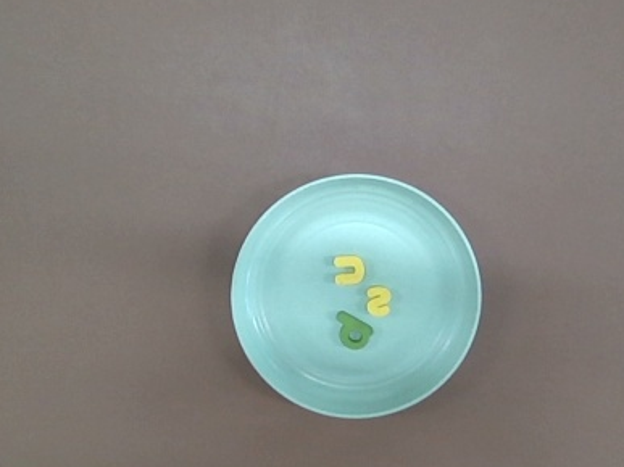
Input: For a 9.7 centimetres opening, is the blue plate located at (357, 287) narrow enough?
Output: nope
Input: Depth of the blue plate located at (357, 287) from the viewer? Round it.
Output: 51 centimetres
